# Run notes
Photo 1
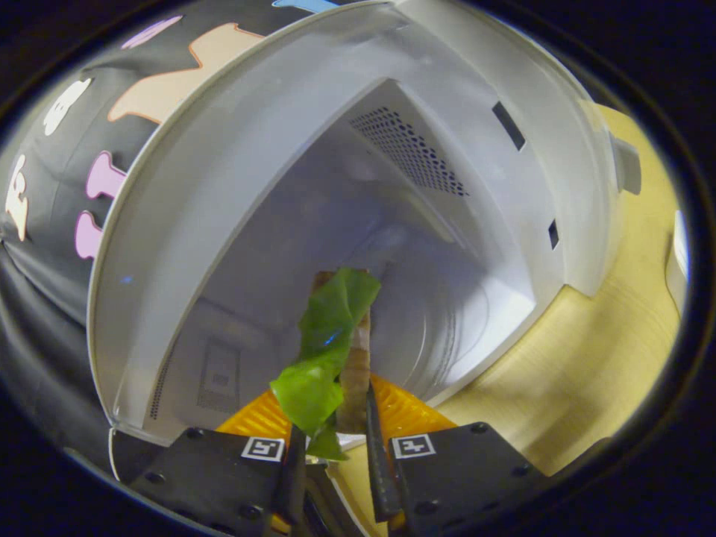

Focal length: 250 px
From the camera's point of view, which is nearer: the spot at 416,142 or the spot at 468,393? the spot at 416,142
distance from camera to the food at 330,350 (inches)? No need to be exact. around 4 inches
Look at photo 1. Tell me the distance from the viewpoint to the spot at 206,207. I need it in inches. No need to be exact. around 2 inches
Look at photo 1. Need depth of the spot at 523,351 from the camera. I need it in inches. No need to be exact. around 6 inches
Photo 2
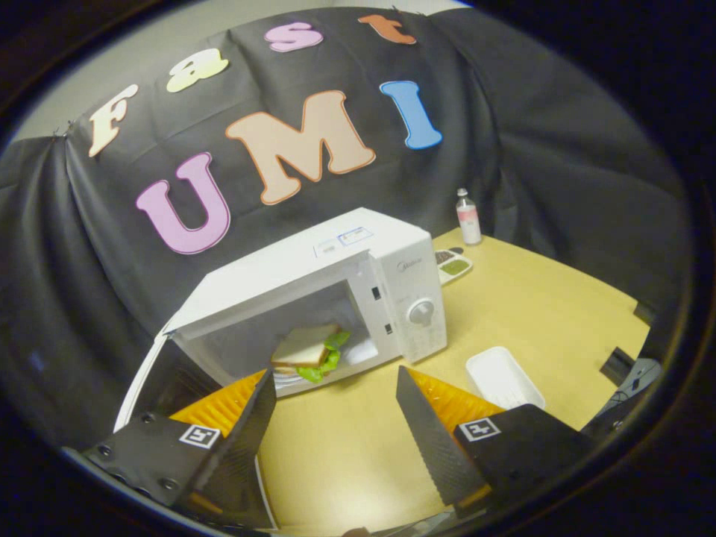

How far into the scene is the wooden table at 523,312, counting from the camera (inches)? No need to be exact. around 15 inches
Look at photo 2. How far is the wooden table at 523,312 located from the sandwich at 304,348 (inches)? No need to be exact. around 17 inches
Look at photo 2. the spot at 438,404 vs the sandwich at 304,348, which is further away the sandwich at 304,348
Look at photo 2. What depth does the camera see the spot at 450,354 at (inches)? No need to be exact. around 15 inches
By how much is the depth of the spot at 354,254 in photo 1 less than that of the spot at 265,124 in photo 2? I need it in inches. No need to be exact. 6 inches
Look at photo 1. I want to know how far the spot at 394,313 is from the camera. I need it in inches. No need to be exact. around 10 inches
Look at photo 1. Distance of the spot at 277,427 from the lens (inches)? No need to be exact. around 3 inches
